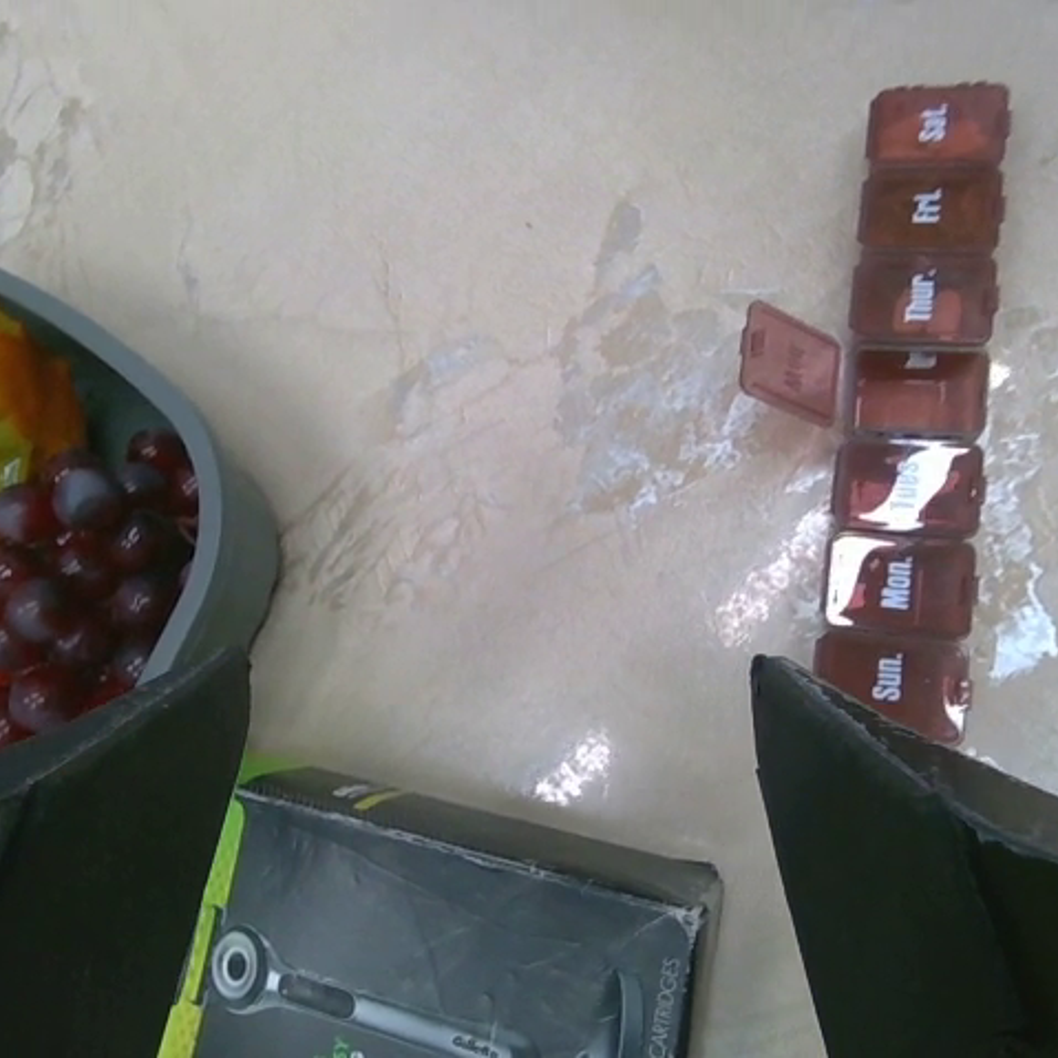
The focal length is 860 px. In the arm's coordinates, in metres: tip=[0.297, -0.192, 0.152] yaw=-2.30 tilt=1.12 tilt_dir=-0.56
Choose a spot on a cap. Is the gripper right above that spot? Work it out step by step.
Cap: pixel (787, 356)
Where the gripper would land: (656, 714)
Gap right in the picture ≈ 0.050 m
Gap up in the picture ≈ 0.096 m
Picture right, in the arm's axes = (cos(yaw), sin(yaw)) = (cos(-2.30), sin(-2.30)) = (-0.666, -0.746)
Picture up, in the arm's axes = (-sin(yaw), cos(yaw)) = (0.746, -0.666)
Move = gap right * picture right + gap up * picture up = 0.050 * (-0.666, -0.746) + 0.096 * (0.746, -0.666) = (0.038, -0.101) m
New position = tip + move = (0.297, -0.192) + (0.038, -0.101) = (0.335, -0.293) m
Length of the move = sqrt(0.038^2 + (-0.101)^2) = 0.108 m
Lined up (within 0.02 m)? 0.108 >= 0.02, so no
